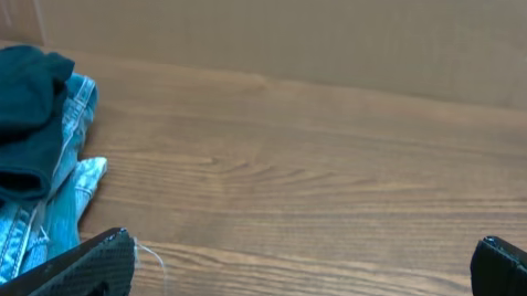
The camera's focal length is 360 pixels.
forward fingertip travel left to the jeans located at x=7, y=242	3.1 inches
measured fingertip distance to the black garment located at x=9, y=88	12.0 inches
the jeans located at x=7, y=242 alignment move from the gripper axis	left: 6.6 inches, down: 3.0 inches
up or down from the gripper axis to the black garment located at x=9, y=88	down
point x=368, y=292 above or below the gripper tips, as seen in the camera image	below
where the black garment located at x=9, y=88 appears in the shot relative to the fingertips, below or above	above
